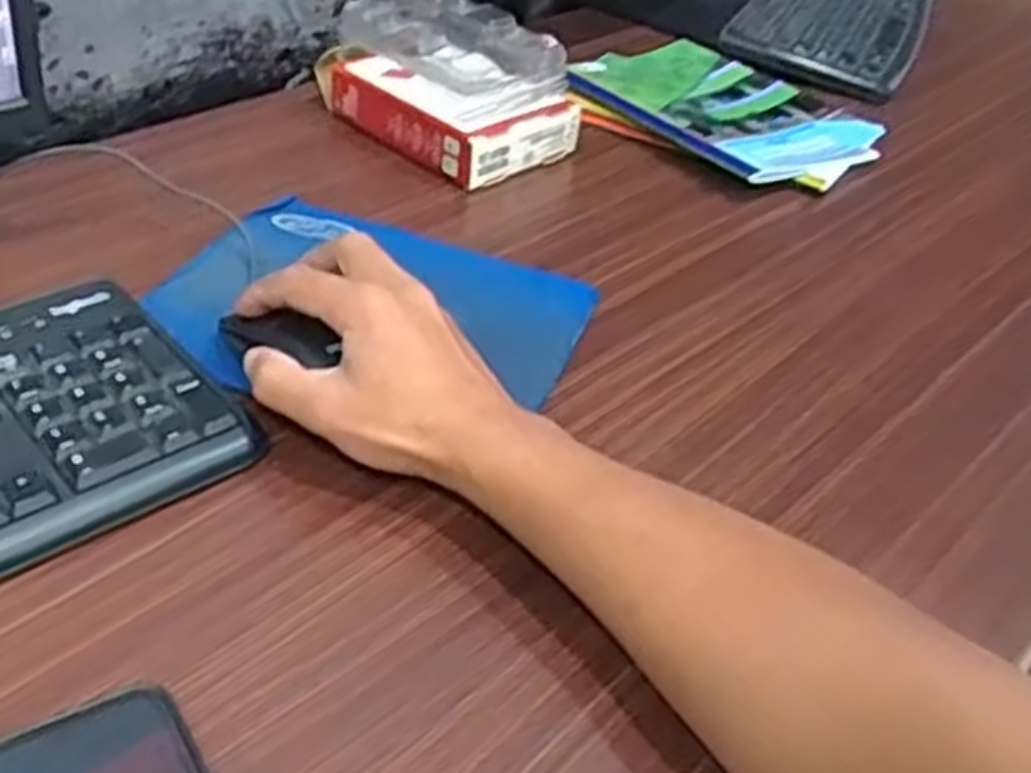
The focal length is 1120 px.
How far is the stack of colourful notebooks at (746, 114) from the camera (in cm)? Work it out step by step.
Edges: (576, 62), (842, 176)
Physical size ≈ 21.6 cm
Size in the image = sqrt((842 - 576)^2 + (176 - 62)^2) = 289 px
Depth = focal length * physical size / size in the image = 1120 * 21.6 / 289 = 83.7 cm
